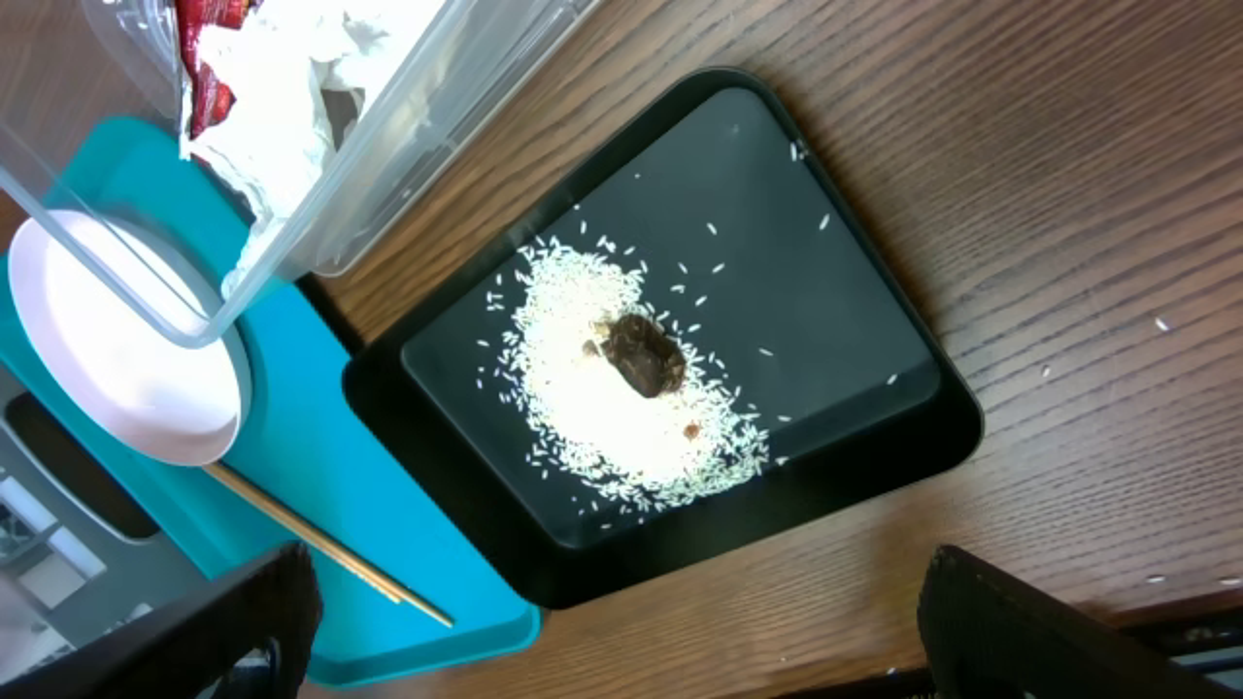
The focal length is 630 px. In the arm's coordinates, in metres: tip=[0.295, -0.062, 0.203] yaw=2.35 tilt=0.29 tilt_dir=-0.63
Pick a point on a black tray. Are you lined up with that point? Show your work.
Black tray: at (705, 164)
Spot straight below the gripper: (757, 217)
Error right in the image ≈ -0.024 m
Error up in the image ≈ 0.021 m
Image right, in the arm's axes = (cos(yaw), sin(yaw)) = (cos(2.35), sin(2.35)) = (-0.703, 0.711)
Image up, in the arm's axes = (-sin(yaw), cos(yaw)) = (-0.711, -0.703)
Move = error right × image right + error up × image up = -0.024 × (-0.703, 0.711) + 0.021 × (-0.711, -0.703) = (0.002, -0.032) m
Target = tip + move = (0.295, -0.062) + (0.002, -0.032) = (0.297, -0.094) m
Length of the move = √(0.002² + (-0.032)²) = 0.032 m
Lined up (within 0.02 m)? 0.032 ≥ 0.02, so no
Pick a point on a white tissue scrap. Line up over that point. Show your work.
White tissue scrap: at (307, 47)
Spot straight below the gripper: (757, 217)
Error right in the image ≈ -0.188 m
Error up in the image ≈ 0.066 m
Image right, in the arm's axes = (cos(yaw), sin(yaw)) = (cos(2.35), sin(2.35)) = (-0.703, 0.711)
Image up, in the arm's axes = (-sin(yaw), cos(yaw)) = (-0.711, -0.703)
Move = error right × image right + error up × image up = -0.188 × (-0.703, 0.711) + 0.066 × (-0.711, -0.703) = (0.085, -0.180) m
Target = tip + move = (0.295, -0.062) + (0.085, -0.180) = (0.380, -0.242) m
Length of the move = √(0.085² + (-0.180)²) = 0.199 m
Lined up before moving (within 0.02 m)? 0.199 ≥ 0.02, so no
